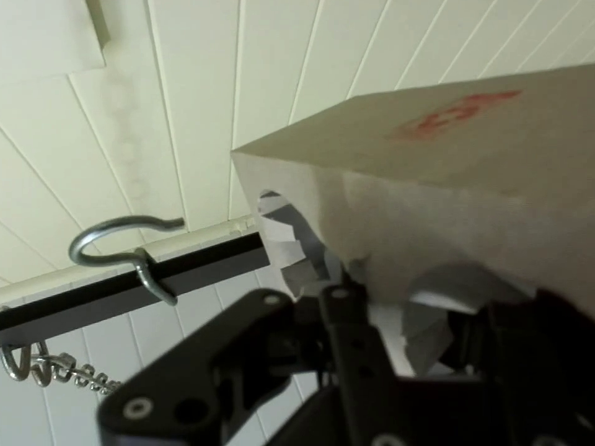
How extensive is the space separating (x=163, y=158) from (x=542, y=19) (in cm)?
56.3

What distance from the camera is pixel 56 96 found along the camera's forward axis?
1.415 ft

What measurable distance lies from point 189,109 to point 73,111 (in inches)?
5.02

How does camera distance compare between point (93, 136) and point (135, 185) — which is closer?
point (93, 136)

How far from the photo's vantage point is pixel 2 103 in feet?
1.350

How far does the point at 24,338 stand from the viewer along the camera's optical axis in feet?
0.843

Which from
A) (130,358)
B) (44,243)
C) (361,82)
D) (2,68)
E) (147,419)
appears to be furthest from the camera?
(130,358)

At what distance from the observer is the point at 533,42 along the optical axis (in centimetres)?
71.4

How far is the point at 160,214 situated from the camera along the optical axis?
0.750 metres

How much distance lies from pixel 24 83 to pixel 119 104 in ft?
0.310

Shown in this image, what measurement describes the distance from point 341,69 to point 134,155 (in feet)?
0.931

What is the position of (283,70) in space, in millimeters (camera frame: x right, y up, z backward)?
(-17, 178, -531)

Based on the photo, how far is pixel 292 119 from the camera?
0.638m

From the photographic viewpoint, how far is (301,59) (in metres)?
0.525

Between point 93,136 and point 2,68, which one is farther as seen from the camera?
point 93,136

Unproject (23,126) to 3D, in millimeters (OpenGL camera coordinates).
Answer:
(-279, 99, -448)

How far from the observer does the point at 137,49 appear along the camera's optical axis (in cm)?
41.7
